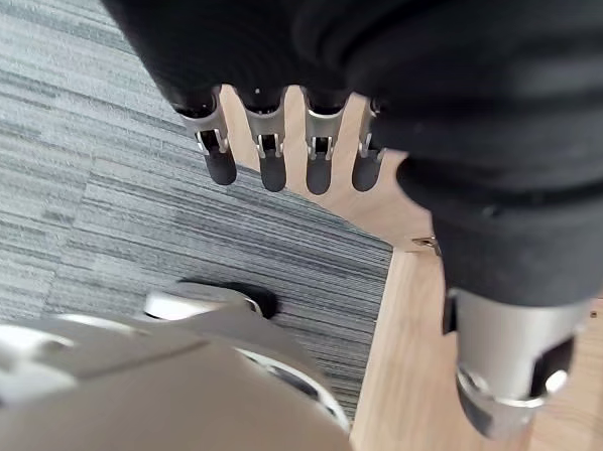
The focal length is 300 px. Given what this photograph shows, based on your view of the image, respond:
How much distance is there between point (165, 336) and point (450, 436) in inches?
24.77

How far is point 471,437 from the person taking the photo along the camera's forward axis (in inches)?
21.67

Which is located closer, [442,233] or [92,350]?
[442,233]

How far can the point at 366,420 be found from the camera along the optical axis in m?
0.550

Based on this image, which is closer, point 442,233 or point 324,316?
point 442,233

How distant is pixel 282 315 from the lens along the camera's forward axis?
578 millimetres

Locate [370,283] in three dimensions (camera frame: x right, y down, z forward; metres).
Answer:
(0.143, 0.120, 0.620)

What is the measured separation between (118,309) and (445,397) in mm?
605

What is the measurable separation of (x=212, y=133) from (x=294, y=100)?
0.510ft

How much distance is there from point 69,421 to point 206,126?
0.112 meters

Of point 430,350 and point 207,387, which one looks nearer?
point 207,387

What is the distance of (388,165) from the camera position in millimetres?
303

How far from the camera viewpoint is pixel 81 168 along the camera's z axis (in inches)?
21.13

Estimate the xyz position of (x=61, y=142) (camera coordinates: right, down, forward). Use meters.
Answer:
(-0.405, -0.139, 0.535)

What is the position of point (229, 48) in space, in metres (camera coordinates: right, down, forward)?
(-0.016, -0.039, 0.070)

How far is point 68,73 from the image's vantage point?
550 mm

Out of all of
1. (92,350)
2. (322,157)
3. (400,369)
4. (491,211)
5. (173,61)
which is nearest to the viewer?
(491,211)

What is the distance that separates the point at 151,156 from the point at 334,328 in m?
0.469

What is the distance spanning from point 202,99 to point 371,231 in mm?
482

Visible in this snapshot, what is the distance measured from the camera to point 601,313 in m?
0.534

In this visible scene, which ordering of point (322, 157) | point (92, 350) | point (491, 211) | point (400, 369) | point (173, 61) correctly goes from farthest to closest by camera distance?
point (400, 369)
point (322, 157)
point (92, 350)
point (173, 61)
point (491, 211)

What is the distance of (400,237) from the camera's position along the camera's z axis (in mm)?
515

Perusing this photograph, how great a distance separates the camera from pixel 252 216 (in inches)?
23.06
